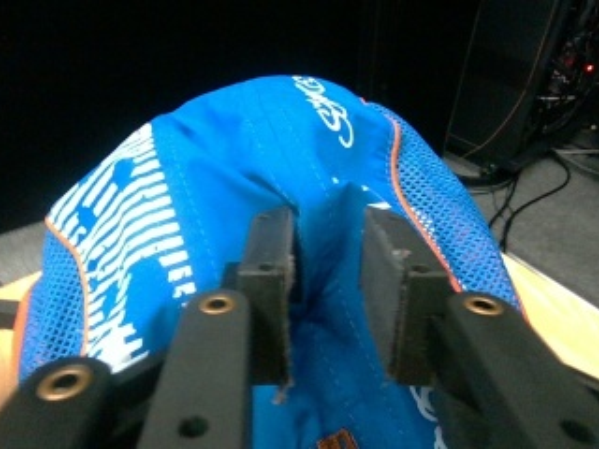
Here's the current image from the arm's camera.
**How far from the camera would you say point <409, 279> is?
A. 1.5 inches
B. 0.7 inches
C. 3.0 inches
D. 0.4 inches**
C.

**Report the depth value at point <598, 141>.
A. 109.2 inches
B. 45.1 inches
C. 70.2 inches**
C.

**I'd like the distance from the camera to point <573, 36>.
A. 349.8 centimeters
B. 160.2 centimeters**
B.

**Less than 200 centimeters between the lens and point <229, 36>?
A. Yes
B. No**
A.

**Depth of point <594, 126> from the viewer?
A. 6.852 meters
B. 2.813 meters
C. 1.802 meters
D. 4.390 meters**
C.

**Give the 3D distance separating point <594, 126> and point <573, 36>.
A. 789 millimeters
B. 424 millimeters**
B.

